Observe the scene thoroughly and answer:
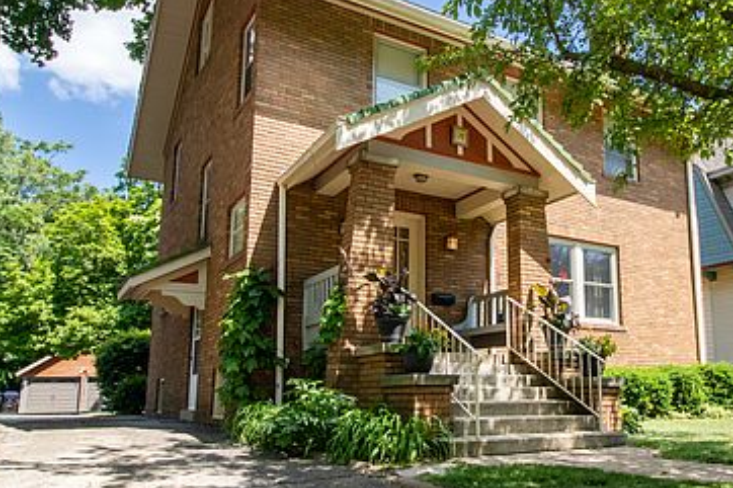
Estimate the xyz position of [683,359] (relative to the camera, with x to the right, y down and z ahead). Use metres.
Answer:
(7.00, 2.55, 15.89)

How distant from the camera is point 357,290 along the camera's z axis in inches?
373

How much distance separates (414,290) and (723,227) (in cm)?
1298

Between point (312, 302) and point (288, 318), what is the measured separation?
47 centimetres

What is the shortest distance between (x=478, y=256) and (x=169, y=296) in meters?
6.32

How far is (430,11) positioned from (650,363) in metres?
8.72

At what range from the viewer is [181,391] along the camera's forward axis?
16.7m

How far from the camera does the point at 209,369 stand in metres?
13.4

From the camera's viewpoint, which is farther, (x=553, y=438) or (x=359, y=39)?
(x=359, y=39)

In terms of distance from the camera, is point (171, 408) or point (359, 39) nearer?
point (359, 39)

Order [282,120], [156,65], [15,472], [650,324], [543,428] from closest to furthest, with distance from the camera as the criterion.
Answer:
[15,472] → [543,428] → [282,120] → [650,324] → [156,65]

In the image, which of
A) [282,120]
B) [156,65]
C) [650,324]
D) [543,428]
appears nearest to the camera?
[543,428]

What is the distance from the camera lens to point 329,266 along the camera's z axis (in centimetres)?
1150

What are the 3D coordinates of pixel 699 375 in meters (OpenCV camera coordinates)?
(6.72, 2.66, 14.49)

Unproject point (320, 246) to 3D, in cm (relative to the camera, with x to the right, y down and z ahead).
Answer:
(-68, 2, 1157)

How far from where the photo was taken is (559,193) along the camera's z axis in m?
11.2

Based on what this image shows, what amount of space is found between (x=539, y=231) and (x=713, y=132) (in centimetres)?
471

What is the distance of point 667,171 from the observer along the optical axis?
17.0 m

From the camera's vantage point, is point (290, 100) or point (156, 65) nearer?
point (290, 100)

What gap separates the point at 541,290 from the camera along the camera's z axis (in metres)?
10.8

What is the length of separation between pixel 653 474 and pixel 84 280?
28.8 meters

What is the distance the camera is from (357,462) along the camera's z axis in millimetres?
8001

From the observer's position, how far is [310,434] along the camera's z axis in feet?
28.5
